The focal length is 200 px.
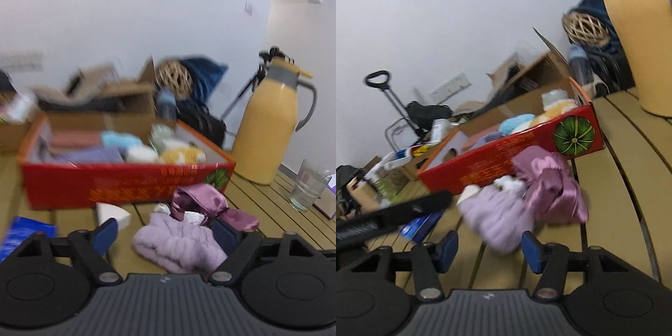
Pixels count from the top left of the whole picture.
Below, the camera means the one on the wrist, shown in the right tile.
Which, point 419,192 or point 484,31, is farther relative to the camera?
point 484,31

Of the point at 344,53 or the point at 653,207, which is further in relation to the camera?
the point at 344,53

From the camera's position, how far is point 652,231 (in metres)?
0.131

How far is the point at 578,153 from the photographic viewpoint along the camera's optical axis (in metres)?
0.270

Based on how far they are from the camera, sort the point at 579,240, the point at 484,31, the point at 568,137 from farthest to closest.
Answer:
1. the point at 484,31
2. the point at 568,137
3. the point at 579,240

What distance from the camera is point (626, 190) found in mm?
183

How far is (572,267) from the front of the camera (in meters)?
0.085

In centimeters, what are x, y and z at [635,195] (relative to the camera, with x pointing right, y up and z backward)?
(13.6, -2.4, -17.1)

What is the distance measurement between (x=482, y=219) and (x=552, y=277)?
0.146 meters

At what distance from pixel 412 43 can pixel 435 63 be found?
8.05 inches

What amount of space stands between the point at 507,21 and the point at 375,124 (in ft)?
3.728

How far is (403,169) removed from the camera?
602 millimetres

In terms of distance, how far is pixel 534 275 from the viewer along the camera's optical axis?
6.29 inches

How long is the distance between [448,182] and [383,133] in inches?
48.98

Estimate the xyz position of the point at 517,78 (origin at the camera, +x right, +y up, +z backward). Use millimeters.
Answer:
(44, 270, -556)

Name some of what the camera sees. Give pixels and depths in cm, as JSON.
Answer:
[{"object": "red box", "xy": [487, 162], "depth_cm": 30.6}]

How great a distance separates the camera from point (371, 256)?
70mm

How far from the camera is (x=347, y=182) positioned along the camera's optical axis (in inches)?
48.98
